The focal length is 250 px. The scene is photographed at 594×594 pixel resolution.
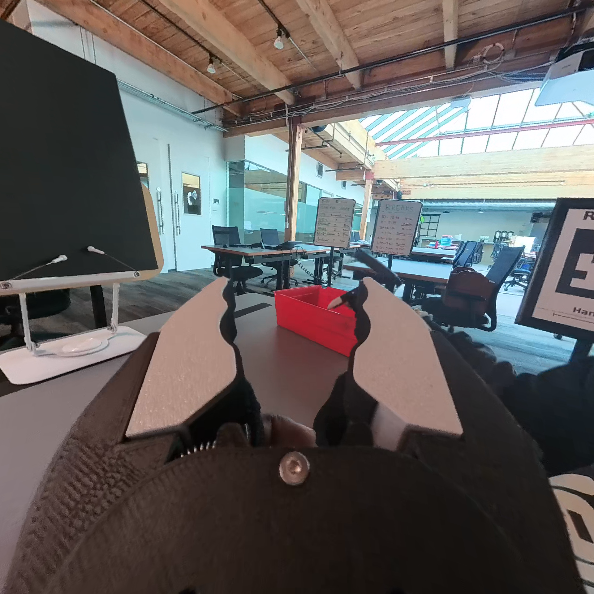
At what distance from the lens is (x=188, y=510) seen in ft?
0.145

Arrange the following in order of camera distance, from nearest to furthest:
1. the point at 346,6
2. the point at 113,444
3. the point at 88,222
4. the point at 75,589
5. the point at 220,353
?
the point at 75,589
the point at 113,444
the point at 220,353
the point at 88,222
the point at 346,6

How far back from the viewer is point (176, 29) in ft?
10.904

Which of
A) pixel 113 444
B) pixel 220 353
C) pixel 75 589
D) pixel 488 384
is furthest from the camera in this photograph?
pixel 488 384

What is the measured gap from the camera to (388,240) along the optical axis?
5.183 ft

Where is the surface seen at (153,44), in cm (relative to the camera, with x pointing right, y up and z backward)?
(-206.4, 362.8, -357.9)

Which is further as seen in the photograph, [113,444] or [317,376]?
[317,376]

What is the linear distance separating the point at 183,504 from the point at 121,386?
0.041 meters

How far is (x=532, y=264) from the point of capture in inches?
195.57

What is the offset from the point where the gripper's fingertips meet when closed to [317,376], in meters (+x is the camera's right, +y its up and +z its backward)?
(0.041, -0.168, -0.354)

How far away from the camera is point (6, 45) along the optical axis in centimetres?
42.2

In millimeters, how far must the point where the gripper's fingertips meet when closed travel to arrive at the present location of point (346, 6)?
4242

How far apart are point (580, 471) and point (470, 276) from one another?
1942 millimetres

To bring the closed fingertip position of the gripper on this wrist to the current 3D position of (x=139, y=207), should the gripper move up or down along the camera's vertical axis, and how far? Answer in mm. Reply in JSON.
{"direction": "up", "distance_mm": 197}

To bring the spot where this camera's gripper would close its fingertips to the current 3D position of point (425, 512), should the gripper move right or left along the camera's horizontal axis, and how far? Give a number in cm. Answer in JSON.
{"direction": "right", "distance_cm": 2.3}

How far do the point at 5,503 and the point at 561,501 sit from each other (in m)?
0.533

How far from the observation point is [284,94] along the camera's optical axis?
427.2 centimetres

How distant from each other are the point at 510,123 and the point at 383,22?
3064 millimetres

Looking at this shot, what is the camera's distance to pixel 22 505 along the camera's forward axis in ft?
0.789

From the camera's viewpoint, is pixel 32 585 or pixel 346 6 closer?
pixel 32 585

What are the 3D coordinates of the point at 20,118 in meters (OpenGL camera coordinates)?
(-0.475, 0.307, -0.428)

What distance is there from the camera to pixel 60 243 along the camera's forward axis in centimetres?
45.6

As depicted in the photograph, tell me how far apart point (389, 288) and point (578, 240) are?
41.1 centimetres

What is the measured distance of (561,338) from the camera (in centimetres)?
295.4

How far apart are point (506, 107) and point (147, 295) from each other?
636.9cm

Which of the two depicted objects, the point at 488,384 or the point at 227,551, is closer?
the point at 227,551

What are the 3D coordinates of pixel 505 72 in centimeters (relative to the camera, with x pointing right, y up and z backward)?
(255.3, 275.4, -305.4)
